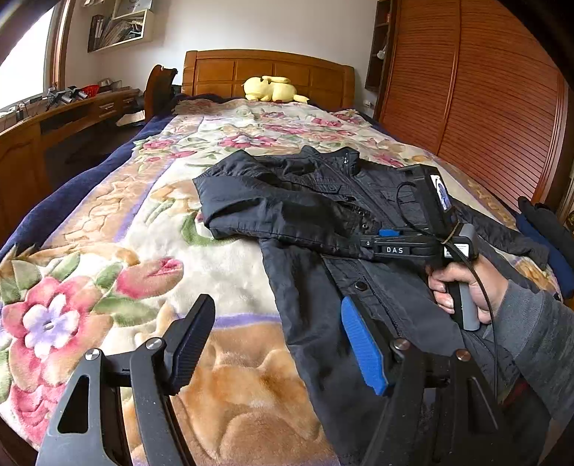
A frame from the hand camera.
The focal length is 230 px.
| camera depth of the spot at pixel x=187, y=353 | 69 millimetres |
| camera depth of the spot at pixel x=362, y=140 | 951 millimetres |
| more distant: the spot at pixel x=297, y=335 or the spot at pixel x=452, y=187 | the spot at pixel x=452, y=187 |
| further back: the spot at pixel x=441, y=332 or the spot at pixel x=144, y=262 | the spot at pixel x=144, y=262 |
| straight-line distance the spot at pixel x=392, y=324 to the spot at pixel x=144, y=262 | 277 millimetres |
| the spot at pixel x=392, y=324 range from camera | 189 millimetres |
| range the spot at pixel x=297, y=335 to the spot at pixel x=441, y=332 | 141 millimetres |
